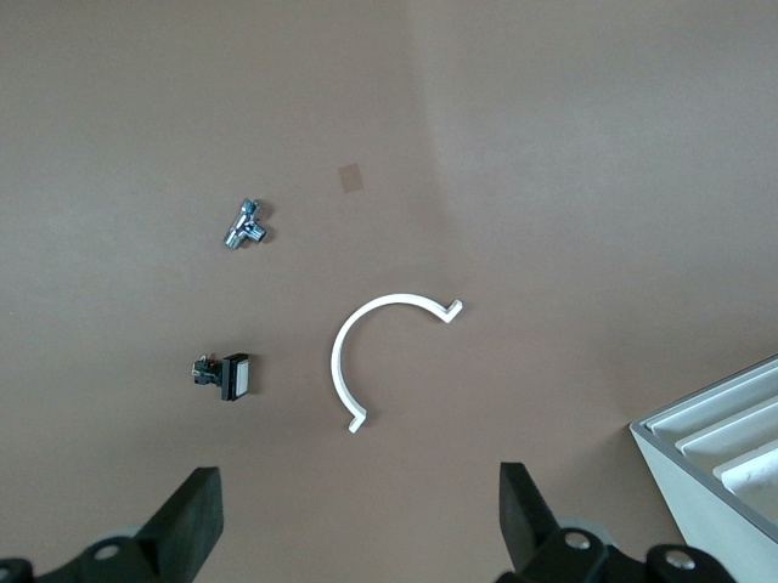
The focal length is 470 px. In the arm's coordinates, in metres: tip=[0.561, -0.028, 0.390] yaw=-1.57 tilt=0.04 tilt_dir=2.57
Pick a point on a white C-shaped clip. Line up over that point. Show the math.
White C-shaped clip: pixel (446, 315)
Spot straight below the gripper: (392, 308)
Error right in the picture ≈ 0.062 m
Error up in the picture ≈ -0.006 m
Picture right, in the arm's axes = (cos(yaw), sin(yaw)) = (cos(-1.57), sin(-1.57)) = (0.001, -1.000)
Picture up, in the arm's axes = (-sin(yaw), cos(yaw)) = (1.000, 0.001)
Move = error right × picture right + error up × picture up = 0.062 × (0.001, -1.000) + (-0.006) × (1.000, 0.001) = (-0.006, -0.062) m
Target = tip + move = (0.561, -0.028) + (-0.006, -0.062) = (0.555, -0.090) m
Distance to move = √((-0.006)² + (-0.062)²) = 0.062 m
Lined up before moving (within 0.02 m)? 0.062 ≥ 0.02, so no
